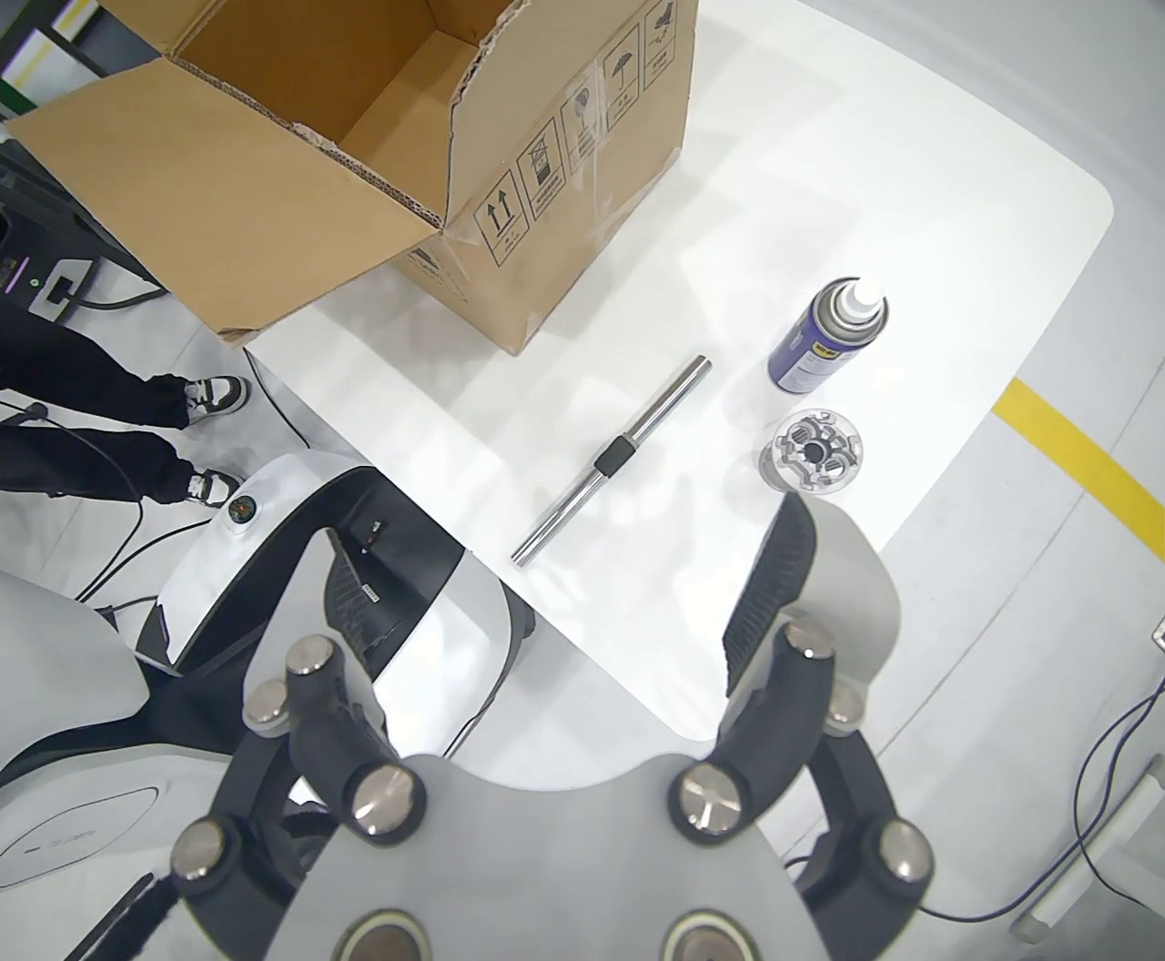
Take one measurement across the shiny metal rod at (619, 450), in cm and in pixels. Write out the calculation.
Physical span ≈ 23.2 cm
Edges: (514, 563), (707, 358)
Apparent span = √((707 - 514)² + (563 - 358)²) = 282 px
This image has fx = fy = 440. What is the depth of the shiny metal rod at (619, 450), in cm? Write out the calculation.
Distance from the camera = focal length · physical span / apparent span = 440 · 23.2 / 282 = 36.2 cm
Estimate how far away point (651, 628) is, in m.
0.353
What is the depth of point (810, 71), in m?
0.363
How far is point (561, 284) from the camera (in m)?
0.362
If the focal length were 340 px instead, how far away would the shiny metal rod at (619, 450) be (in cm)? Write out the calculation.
Distance from the camera = focal length · physical span / apparent span = 340 · 23.2 / 282 = 28.0 cm
